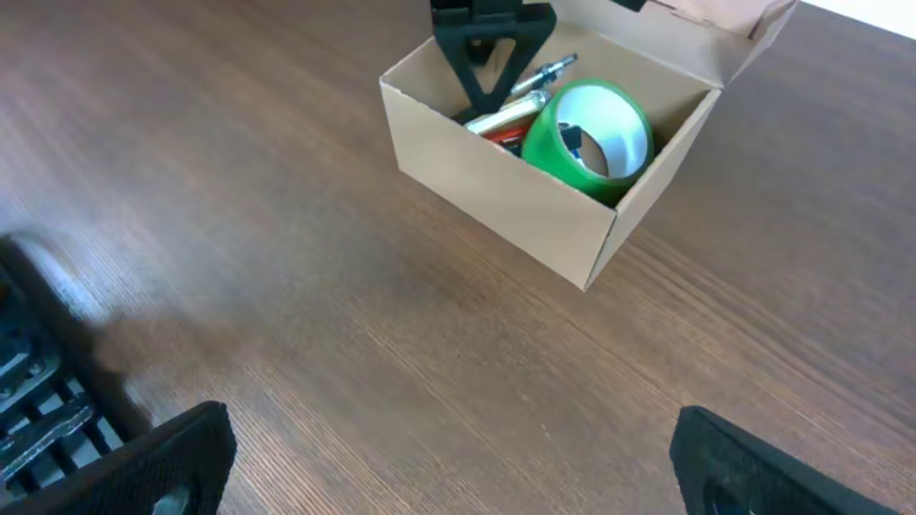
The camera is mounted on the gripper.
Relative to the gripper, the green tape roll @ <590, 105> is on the right.
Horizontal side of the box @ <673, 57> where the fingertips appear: left
